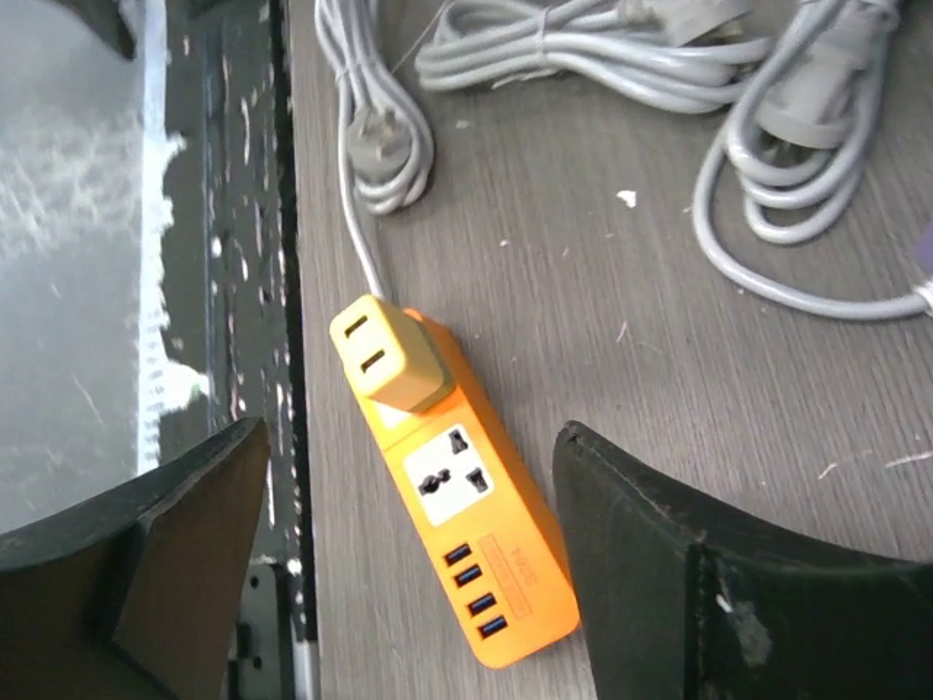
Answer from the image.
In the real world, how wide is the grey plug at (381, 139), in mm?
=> 34
